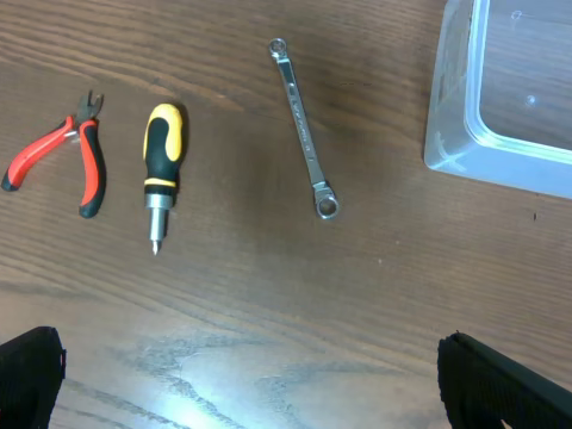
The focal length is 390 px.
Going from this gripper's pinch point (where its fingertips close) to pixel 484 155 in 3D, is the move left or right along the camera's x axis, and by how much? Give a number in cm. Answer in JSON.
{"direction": "right", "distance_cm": 13.9}

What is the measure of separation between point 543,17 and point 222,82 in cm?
29.6

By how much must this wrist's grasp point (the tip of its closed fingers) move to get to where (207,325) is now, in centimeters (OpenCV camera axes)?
(-5.3, 5.4, 20.7)

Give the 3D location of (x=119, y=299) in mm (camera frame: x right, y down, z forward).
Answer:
(-134, 68, 299)

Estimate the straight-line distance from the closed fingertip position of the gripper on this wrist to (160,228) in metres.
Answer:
0.228

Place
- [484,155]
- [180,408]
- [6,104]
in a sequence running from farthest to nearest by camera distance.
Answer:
[6,104], [180,408], [484,155]

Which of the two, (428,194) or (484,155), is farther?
(428,194)

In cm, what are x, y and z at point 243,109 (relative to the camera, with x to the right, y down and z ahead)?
(-3.7, -9.1, 33.4)

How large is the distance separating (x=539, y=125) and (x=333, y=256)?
0.695ft

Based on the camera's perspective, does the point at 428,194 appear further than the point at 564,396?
Yes

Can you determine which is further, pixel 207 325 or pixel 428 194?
pixel 428 194

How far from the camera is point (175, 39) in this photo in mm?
341

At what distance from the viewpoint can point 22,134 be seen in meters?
0.316

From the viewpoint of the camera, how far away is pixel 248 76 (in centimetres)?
34.0

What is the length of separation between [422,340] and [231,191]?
19.2cm

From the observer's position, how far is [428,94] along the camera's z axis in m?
0.349

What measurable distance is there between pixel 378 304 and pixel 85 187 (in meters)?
0.259

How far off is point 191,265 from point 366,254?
0.142m

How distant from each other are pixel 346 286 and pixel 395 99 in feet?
0.549

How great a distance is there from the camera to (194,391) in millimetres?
293

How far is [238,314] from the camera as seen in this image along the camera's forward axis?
1.000 ft

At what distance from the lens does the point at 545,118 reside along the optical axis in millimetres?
350

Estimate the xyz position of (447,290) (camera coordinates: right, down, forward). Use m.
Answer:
(0.128, 0.060, 0.321)

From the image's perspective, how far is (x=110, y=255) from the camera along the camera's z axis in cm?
30.4

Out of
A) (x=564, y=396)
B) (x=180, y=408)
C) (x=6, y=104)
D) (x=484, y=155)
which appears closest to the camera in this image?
(x=564, y=396)

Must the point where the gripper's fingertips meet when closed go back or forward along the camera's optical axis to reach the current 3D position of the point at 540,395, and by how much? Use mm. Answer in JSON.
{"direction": "back", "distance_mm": 26}

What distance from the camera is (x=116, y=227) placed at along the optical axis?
1.012ft
